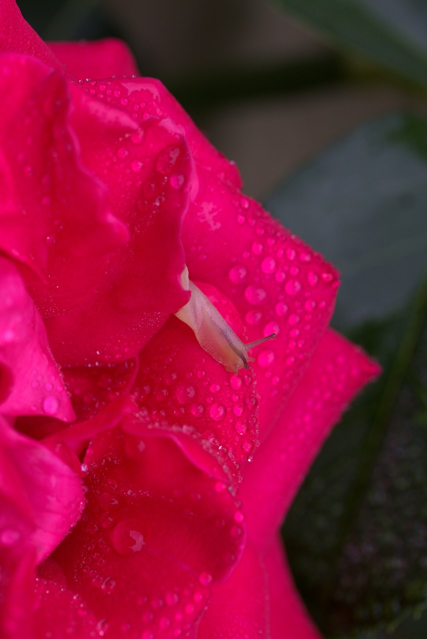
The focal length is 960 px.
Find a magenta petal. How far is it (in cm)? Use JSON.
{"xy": [148, 223], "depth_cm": 9.7}
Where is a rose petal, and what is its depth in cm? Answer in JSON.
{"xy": [246, 257], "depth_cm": 11.1}
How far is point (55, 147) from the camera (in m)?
0.09
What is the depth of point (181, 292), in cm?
9.7
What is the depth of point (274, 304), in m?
0.11
